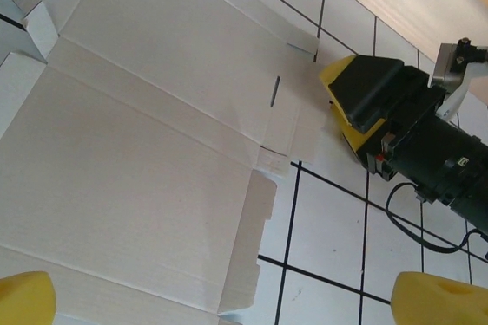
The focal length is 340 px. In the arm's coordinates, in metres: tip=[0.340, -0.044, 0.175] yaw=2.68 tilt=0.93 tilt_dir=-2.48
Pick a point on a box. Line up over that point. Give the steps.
Box: at (121, 186)
Going straight down, the gripper lands at: (95, 286)
Error right in the picture ≈ 0.011 m
Error up in the picture ≈ 0.070 m
Picture right, in the arm's axes = (cos(yaw), sin(yaw)) = (cos(2.68), sin(2.68)) = (-0.895, 0.445)
Picture up, in the arm's axes = (-sin(yaw), cos(yaw)) = (-0.445, -0.895)
Move = error right × picture right + error up × picture up = 0.011 × (-0.895, 0.445) + 0.070 × (-0.445, -0.895) = (-0.041, -0.058) m
Target = tip + move = (0.340, -0.044) + (-0.041, -0.058) = (0.299, -0.102) m
Distance to move = √((-0.041)² + (-0.058)²) = 0.071 m
Lined up before moving (within 0.02 m)? 0.071 ≥ 0.02, so no
